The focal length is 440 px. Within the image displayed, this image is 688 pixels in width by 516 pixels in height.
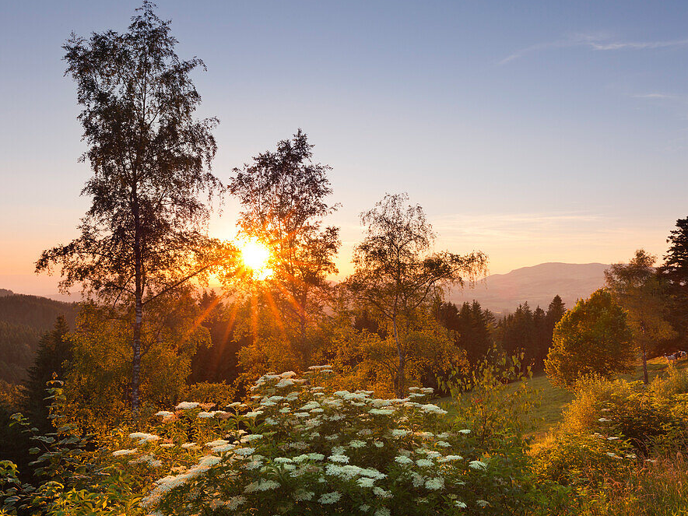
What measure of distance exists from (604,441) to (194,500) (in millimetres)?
9827

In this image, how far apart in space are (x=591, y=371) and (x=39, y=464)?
115ft

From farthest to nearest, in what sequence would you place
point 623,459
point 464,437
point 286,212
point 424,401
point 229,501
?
1. point 286,212
2. point 623,459
3. point 424,401
4. point 464,437
5. point 229,501

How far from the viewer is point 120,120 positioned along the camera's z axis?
1501 centimetres

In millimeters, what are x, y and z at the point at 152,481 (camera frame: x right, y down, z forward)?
(-2396, 2809, 5542)

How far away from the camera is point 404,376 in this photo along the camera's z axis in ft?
71.5

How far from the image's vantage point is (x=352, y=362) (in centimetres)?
3441

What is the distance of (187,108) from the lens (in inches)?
622

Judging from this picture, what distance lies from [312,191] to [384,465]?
15169mm

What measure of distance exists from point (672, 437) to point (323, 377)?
9.53 m

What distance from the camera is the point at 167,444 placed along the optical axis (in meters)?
5.63

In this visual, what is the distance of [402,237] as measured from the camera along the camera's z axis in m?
21.5

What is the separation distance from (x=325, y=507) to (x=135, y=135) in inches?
570

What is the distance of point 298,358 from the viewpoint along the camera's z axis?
1836 centimetres

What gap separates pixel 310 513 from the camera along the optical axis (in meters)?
4.02

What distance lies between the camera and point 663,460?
7.91m

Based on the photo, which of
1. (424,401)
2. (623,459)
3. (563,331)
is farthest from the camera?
(563,331)

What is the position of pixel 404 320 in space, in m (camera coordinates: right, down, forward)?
(3.09, 3.19, 22.03)

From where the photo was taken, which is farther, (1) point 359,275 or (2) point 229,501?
(1) point 359,275

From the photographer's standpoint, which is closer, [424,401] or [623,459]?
[424,401]

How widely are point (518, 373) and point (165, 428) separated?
6.12m

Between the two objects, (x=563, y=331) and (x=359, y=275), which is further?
(x=563, y=331)

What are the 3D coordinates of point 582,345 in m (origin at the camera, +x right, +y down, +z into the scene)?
(17.77, 6.57, 31.60)
